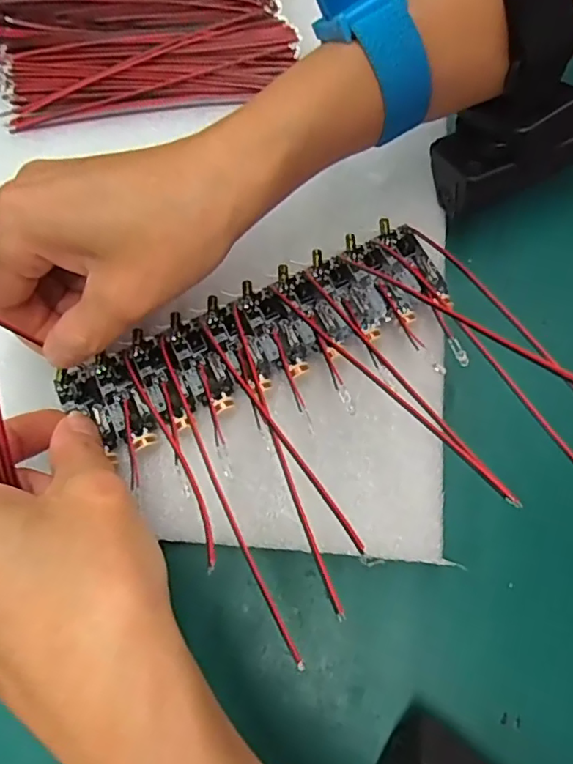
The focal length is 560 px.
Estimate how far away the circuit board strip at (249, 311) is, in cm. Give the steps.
Opposite edges: (62, 407), (420, 241)
Actual size ~ 15.6 cm
Apparent size = sqrt((420 - 62)**2 + (407 - 241)**2) = 395 px
Distance from the camera = focal length * actual size / apparent size = 560 * 15.6 / 395 = 22.1 cm
